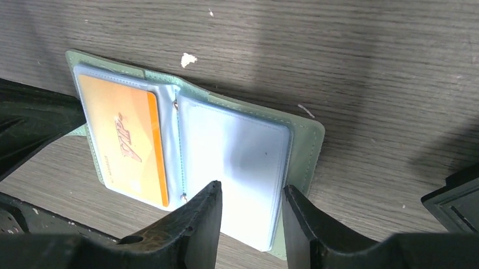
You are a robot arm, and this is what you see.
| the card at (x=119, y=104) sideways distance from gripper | 7.6 centimetres to the left. |
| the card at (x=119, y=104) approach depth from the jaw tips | 4.5 centimetres. |
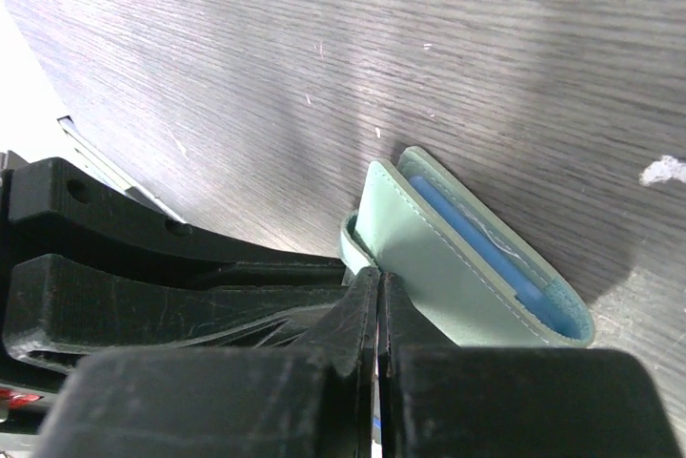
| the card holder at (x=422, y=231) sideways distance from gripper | 1.4 centimetres to the right. |
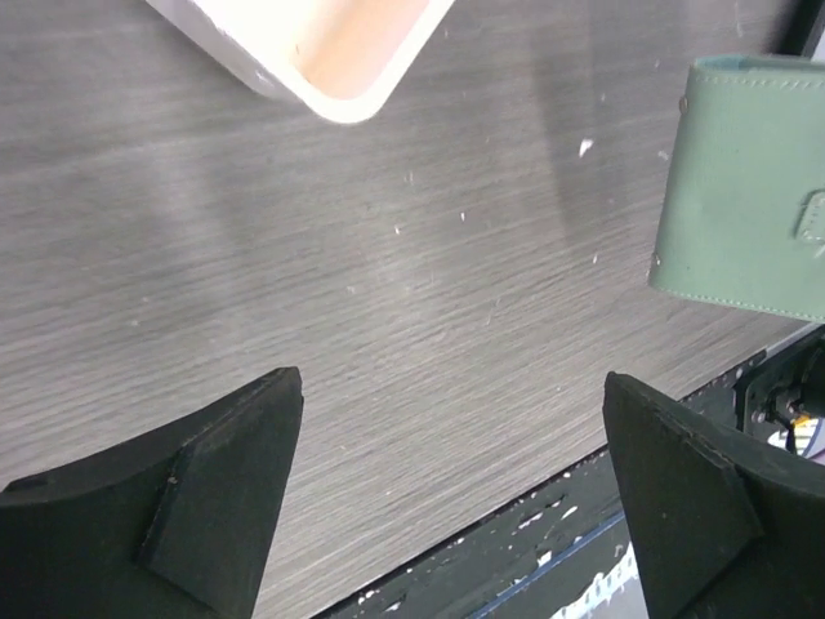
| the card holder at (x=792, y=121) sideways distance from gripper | 11.7 centimetres to the right. |
